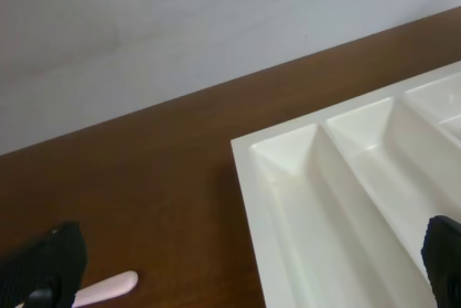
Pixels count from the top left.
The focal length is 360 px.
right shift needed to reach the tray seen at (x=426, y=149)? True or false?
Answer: true
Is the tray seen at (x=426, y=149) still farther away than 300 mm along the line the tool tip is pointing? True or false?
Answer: false
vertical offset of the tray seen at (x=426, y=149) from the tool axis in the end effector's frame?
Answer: 97 mm down
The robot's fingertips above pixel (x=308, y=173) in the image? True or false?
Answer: false
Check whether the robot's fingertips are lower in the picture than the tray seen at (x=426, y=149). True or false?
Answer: true
